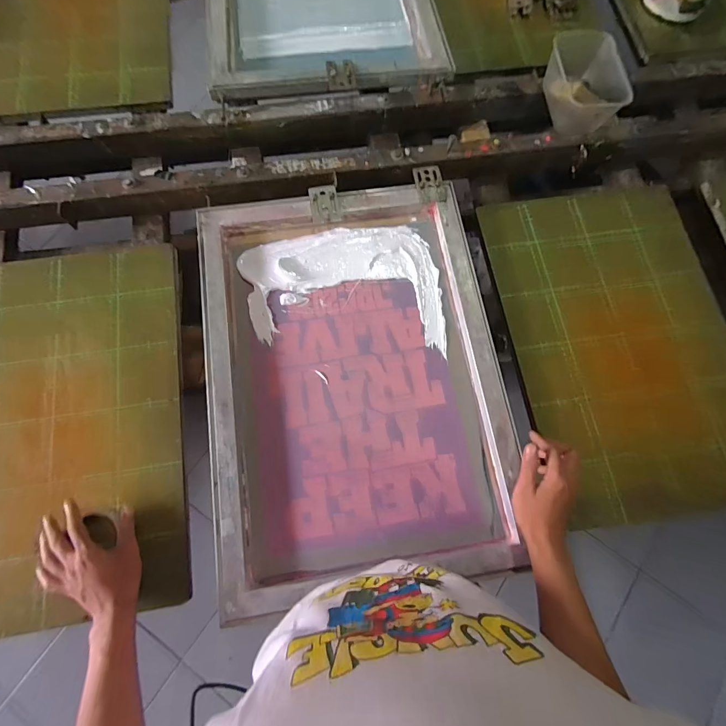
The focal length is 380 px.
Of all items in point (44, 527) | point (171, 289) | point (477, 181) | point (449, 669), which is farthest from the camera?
point (477, 181)

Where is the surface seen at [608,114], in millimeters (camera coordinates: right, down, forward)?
(450, -456, 709)

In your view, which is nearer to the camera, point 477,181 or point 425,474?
point 425,474

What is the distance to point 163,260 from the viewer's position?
0.68m

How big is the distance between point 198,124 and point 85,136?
0.690ft

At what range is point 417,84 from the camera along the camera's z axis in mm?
758

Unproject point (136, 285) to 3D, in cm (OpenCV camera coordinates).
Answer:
(-40.6, -13.7, 66.8)

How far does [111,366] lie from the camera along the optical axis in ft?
2.02

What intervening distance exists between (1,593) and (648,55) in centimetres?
162.5

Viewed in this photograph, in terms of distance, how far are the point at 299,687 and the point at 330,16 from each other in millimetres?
1186

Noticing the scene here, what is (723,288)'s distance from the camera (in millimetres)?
796

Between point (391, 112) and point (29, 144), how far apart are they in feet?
2.27

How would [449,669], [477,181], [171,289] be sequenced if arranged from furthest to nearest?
1. [477,181]
2. [171,289]
3. [449,669]

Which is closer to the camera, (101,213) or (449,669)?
(449,669)

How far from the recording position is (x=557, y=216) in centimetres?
75.2

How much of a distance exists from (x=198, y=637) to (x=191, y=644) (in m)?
0.03

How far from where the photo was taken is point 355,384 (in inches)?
24.86

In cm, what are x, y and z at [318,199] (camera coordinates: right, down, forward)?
(-8.1, -30.0, 69.9)

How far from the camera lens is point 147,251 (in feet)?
2.27

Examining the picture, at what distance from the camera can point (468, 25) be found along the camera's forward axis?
0.86 m

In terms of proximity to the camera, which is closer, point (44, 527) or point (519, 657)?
point (519, 657)

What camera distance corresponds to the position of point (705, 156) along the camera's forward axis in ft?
2.78

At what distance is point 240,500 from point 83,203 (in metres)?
0.60
